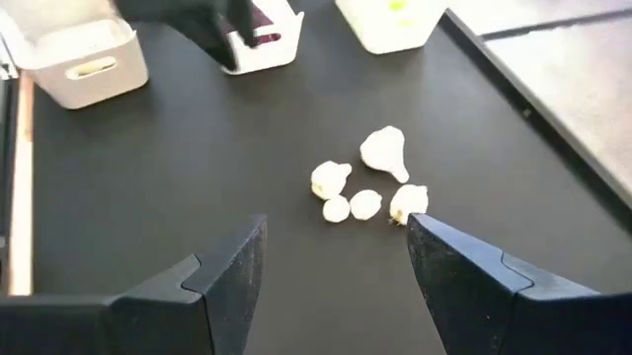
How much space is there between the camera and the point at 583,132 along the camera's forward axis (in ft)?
5.711

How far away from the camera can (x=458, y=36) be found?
0.603m

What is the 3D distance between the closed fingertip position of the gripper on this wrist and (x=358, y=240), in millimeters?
287

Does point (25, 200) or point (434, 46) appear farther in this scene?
point (434, 46)

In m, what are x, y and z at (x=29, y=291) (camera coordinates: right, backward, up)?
(-0.293, -0.327, -0.118)

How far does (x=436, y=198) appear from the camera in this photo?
0.426 meters

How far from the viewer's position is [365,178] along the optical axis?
1.416 ft

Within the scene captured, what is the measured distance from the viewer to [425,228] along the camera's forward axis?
9.2 centimetres

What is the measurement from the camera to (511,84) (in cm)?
53.6

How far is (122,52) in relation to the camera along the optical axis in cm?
42.1

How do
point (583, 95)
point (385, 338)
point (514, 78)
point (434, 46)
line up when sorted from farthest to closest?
1. point (583, 95)
2. point (434, 46)
3. point (514, 78)
4. point (385, 338)

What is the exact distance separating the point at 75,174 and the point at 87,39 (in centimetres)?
23.1

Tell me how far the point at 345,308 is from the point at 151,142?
1.072 ft

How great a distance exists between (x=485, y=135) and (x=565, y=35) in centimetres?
245.2

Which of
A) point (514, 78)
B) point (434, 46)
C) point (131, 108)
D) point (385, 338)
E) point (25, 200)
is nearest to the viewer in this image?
point (385, 338)

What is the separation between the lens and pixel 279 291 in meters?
0.350

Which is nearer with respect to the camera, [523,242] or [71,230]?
[71,230]

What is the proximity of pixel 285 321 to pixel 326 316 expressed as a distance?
43 millimetres

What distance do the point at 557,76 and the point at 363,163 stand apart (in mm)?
2186

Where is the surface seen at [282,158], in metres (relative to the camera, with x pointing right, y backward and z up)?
(-0.043, -0.437, 0.025)

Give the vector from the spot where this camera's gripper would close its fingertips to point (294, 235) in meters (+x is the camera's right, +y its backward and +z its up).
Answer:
(-0.034, -0.274, -0.051)

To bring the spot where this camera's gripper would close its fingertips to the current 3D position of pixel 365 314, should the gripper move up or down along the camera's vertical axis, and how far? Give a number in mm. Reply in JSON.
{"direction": "down", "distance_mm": 130}

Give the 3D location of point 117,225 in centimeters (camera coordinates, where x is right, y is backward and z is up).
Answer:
(-22.9, -37.1, -5.7)

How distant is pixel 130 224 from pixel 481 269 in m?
0.396

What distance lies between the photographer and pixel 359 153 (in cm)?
45.3

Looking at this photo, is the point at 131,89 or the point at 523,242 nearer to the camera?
the point at 523,242

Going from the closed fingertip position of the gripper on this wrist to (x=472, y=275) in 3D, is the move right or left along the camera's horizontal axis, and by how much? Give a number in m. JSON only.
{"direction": "right", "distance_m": 0.024}
